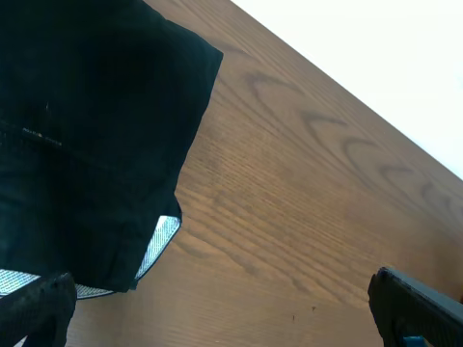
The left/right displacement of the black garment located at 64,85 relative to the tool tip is 5 inches left.
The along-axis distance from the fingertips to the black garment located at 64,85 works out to 7 inches.
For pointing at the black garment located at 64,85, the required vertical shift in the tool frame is up.
